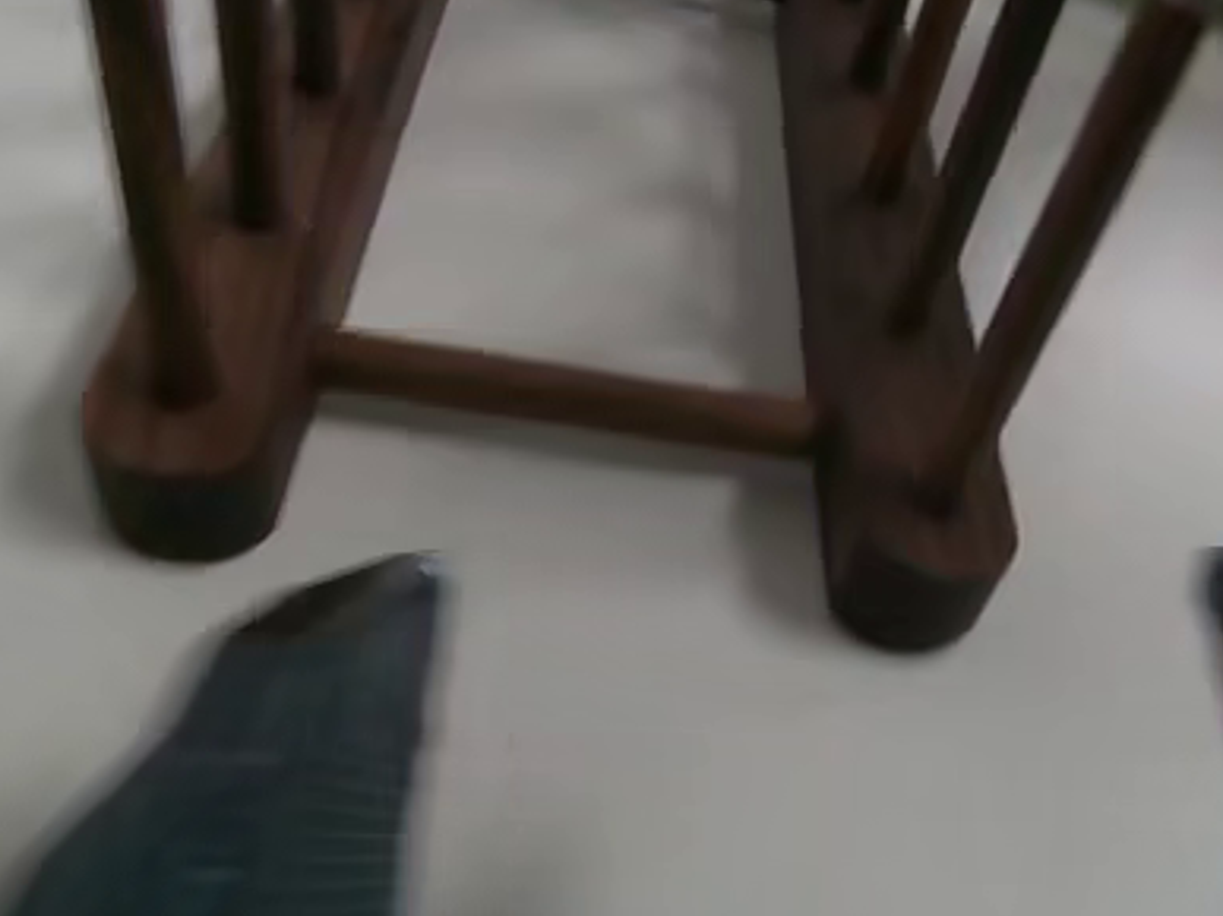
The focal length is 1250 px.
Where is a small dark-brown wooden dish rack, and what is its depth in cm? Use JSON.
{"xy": [216, 367], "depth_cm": 15.6}
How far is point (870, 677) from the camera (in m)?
0.168
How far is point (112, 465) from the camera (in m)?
0.148
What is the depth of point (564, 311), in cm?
20.7
